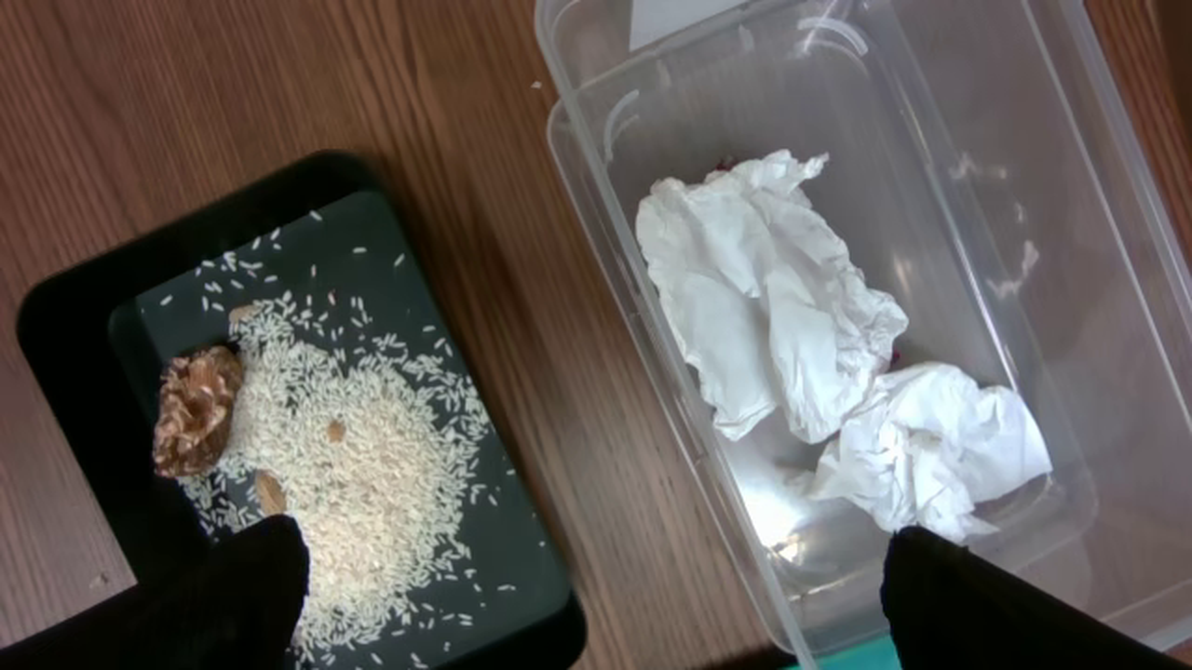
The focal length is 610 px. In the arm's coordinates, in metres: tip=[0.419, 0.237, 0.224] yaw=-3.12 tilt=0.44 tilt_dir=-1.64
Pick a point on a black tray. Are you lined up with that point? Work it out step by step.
Black tray: pixel (101, 335)
Where the gripper would land: (577, 391)
Gap right in the image: about -0.248 m
Gap up in the image: about 0.026 m
Image right, in the arm's axes = (cos(yaw), sin(yaw)) = (cos(-3.12), sin(-3.12)) = (-1.000, -0.022)
Image up, in the arm's axes = (-sin(yaw), cos(yaw)) = (0.022, -1.000)
Move = gap right * image right + gap up * image up = -0.248 * (-1.000, -0.022) + 0.026 * (0.022, -1.000) = (0.249, -0.021) m
Goal = tip + move = (0.419, 0.237) + (0.249, -0.021) = (0.668, 0.216) m
Length of the move = sqrt(0.249^2 + (-0.021)^2) = 0.250 m
Lined up (within 0.02 m)? 0.250 >= 0.02, so no
